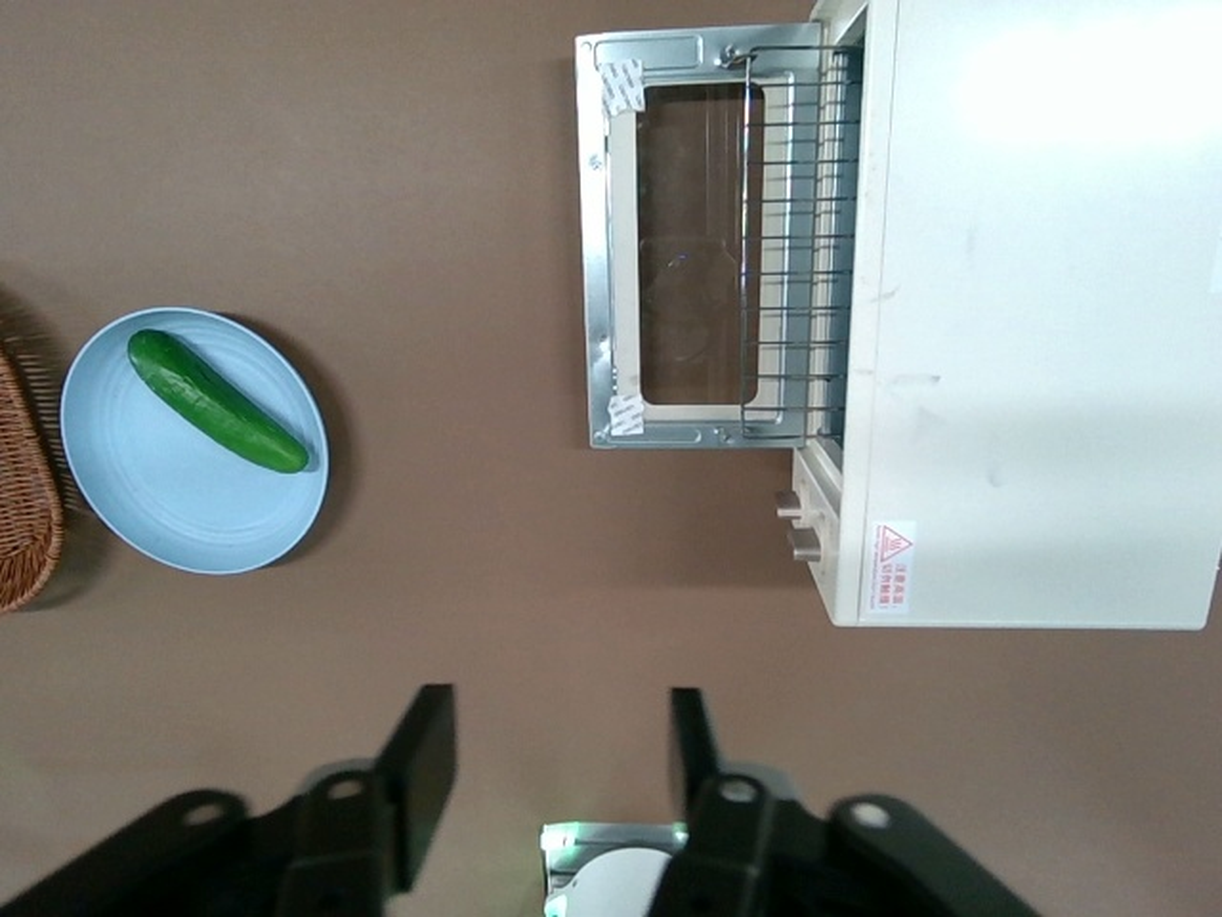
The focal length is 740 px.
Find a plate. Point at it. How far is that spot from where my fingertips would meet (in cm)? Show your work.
Where the fingertips would meet: pixel (573, 712), depth ≈ 15.5 cm
Plate: pixel (172, 491), depth ≈ 62.7 cm
Forward = object depth − fingertip depth = 62.7 − 15.5 = 47.2 cm
Right of the fingertips ≈ -37.4 cm
Down from the fingertips ≈ -2.6 cm
Total distance = √(forward² + right² + down²) = √(47.2² + (-37.4)² + (-2.6)²) = 60.3 cm
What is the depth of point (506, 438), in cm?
61.0
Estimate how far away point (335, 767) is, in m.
0.707
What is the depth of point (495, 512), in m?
0.627
